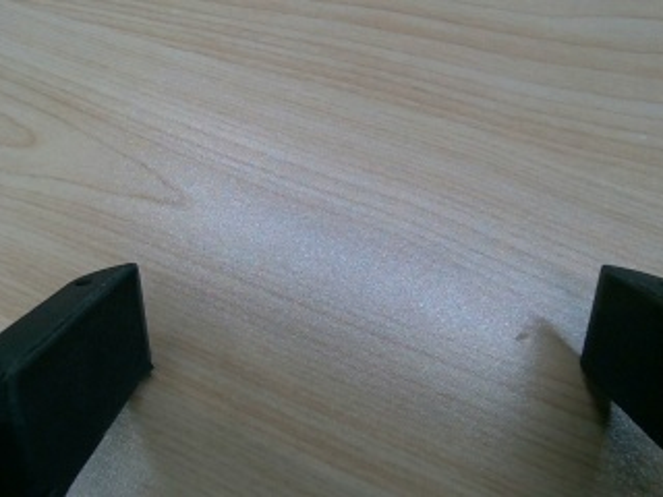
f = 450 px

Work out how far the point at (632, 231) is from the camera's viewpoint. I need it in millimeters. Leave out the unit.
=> 114
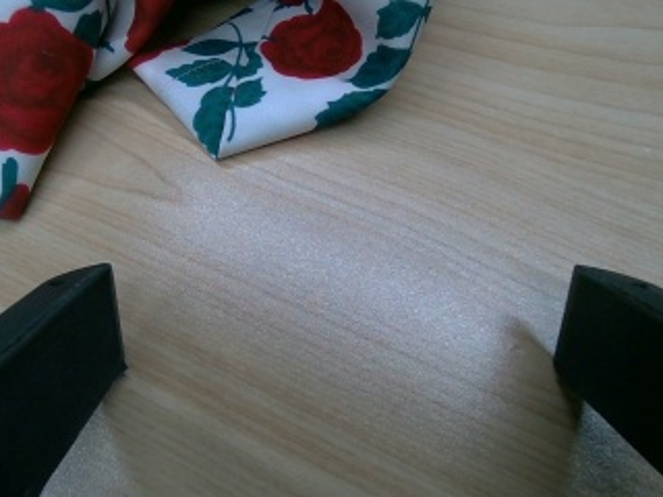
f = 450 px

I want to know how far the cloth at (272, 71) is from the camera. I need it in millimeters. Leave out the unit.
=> 124
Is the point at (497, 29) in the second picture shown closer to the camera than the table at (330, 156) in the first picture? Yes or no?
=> no
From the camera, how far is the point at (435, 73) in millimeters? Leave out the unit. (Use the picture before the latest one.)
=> 136
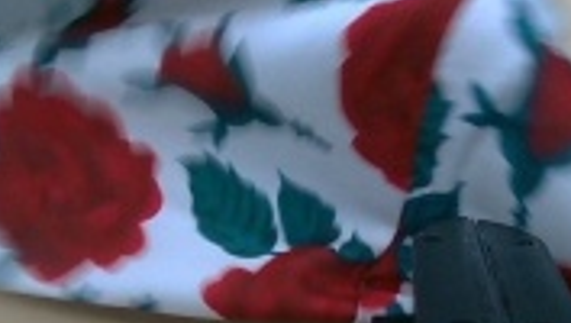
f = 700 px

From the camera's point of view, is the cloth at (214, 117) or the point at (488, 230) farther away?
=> cloth at (214, 117)
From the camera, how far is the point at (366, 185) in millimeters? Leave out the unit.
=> 140
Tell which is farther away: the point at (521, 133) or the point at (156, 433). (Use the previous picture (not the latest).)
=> point at (521, 133)
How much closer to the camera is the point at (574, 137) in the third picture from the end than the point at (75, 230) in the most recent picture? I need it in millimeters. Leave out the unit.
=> 25
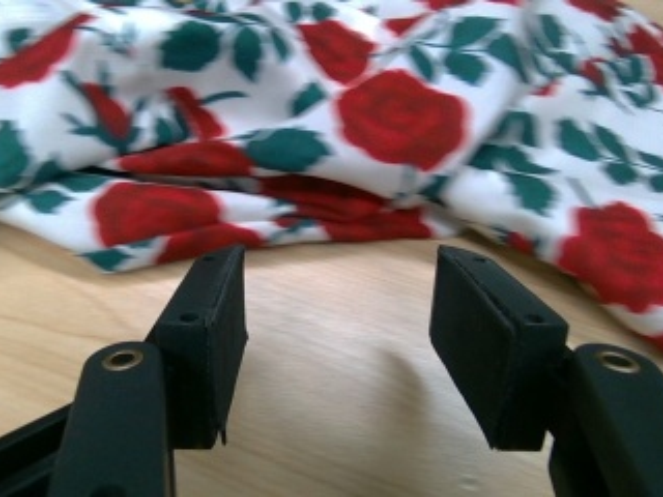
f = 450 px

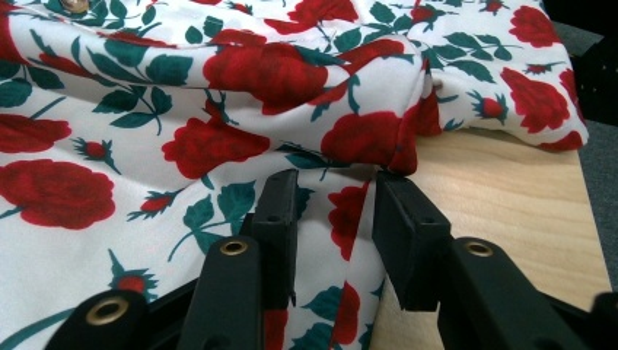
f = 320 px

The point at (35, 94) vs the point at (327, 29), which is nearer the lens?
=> point at (35, 94)
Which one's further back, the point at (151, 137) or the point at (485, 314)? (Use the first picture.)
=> point at (151, 137)
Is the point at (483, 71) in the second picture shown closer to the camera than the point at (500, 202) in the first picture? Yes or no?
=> no
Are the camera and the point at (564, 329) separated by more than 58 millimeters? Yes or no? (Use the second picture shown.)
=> yes
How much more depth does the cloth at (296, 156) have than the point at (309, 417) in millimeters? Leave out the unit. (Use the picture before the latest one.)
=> 22
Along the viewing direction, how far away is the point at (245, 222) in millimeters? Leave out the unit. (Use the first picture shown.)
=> 113
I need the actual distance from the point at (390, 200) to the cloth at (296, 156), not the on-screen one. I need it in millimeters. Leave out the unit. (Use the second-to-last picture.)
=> 32
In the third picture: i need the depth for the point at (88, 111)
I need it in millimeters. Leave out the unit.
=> 172
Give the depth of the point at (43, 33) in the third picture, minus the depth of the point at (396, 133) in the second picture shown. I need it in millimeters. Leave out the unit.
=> 57
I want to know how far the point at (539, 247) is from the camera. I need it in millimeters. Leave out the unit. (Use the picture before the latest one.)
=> 130
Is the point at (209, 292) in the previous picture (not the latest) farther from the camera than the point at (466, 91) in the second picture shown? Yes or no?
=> no
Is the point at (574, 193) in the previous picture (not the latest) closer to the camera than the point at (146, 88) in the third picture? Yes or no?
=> yes
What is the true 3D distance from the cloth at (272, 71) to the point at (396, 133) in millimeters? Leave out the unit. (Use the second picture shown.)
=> 39
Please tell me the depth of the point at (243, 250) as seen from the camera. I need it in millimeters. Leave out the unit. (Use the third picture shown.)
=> 143
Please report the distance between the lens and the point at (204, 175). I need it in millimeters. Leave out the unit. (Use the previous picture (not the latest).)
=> 135
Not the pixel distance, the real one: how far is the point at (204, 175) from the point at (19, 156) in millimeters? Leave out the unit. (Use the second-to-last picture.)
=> 53
